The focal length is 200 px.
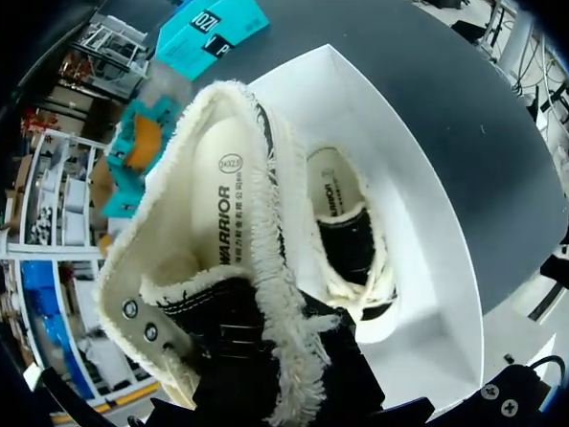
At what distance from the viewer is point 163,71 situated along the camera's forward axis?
2.134 meters

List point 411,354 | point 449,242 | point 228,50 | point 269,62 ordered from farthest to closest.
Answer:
point 228,50
point 269,62
point 411,354
point 449,242

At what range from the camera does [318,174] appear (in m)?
0.256

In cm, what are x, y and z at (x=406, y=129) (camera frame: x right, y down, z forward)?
(9.0, -6.3, 12.1)

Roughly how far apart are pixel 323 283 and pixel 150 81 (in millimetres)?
3793

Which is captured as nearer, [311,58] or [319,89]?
[311,58]

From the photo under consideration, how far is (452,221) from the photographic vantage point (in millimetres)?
108

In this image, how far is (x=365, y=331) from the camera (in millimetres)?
187

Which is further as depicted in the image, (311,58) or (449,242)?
(311,58)

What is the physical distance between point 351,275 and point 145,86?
3963mm

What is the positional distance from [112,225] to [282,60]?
75.59 inches

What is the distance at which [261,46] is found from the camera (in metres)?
0.375

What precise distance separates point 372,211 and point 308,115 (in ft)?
0.561

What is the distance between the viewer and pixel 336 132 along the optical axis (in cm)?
28.2

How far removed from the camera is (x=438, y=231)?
0.149m

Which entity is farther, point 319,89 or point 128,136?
point 128,136

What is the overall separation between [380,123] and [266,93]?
128mm

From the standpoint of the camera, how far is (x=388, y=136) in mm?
175

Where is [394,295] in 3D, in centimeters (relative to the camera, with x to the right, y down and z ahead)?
(11.8, 8.8, 18.3)

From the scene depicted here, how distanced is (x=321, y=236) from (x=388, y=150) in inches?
4.99

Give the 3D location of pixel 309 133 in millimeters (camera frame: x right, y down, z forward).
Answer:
(39, -125, 298)

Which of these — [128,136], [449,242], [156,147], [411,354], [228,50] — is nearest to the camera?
[449,242]

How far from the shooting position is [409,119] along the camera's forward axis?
24.3cm
